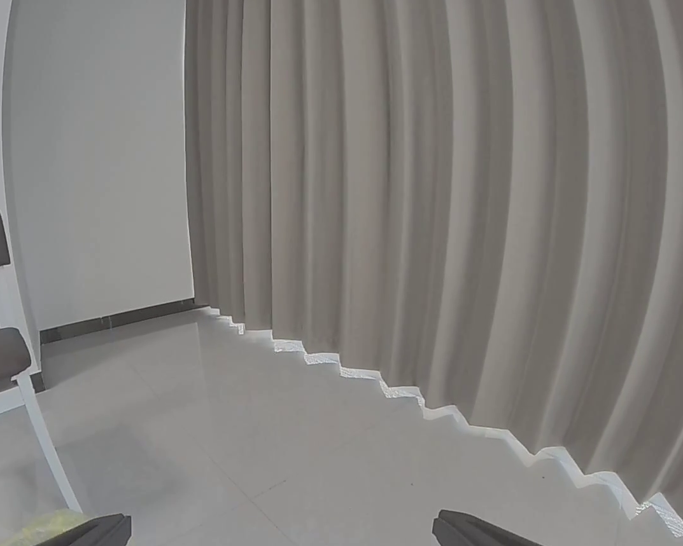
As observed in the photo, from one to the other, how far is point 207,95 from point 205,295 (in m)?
1.369

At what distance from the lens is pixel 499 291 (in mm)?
940

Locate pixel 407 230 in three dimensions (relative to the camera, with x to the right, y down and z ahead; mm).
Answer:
(225, -148, 1167)

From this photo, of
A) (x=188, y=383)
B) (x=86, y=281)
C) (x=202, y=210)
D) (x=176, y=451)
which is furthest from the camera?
(x=202, y=210)

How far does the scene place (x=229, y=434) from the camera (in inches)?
35.97

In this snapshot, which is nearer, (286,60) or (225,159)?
(286,60)

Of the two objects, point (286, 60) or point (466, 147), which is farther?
point (286, 60)

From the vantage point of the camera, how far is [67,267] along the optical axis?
163.5 centimetres

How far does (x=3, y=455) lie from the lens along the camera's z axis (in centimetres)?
60.2

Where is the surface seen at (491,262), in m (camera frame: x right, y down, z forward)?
(0.442, -0.044, 0.977)

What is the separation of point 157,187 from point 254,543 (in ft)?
7.257

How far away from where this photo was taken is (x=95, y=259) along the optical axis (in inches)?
69.86

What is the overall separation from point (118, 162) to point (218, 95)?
75.7 centimetres

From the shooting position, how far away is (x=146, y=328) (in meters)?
1.902

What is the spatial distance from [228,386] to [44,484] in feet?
2.542

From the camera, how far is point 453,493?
727 mm

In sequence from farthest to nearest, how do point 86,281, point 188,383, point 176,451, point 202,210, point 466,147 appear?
point 202,210 → point 86,281 → point 188,383 → point 466,147 → point 176,451

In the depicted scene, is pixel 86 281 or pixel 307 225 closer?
pixel 307 225

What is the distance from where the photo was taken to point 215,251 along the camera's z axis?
7.020 feet

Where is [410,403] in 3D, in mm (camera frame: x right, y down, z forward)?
(272, 477, 1183)

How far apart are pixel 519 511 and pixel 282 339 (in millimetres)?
1334

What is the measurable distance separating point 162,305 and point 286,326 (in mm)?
1089

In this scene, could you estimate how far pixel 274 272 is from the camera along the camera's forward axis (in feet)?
5.448
